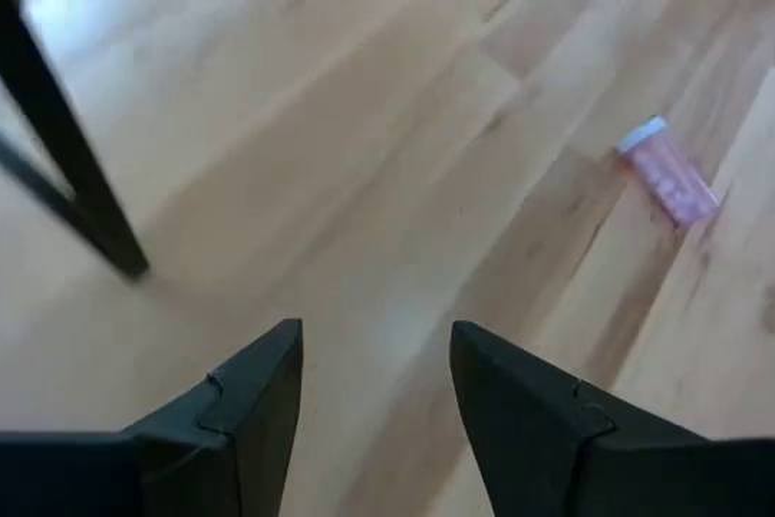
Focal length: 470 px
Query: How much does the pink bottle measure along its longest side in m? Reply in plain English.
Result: It's 0.065 meters long.
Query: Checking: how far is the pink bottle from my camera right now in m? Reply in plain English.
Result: Roughly 0.270 meters.
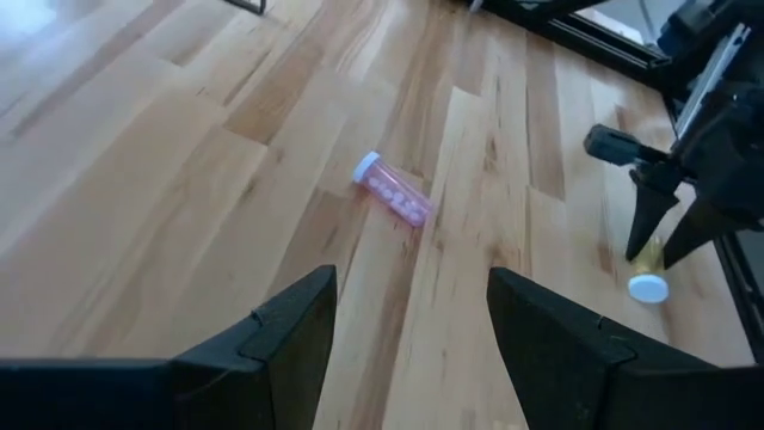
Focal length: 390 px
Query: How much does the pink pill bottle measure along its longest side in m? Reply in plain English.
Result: It's 0.064 meters long.
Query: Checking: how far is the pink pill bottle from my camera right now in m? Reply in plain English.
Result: Roughly 0.295 meters.
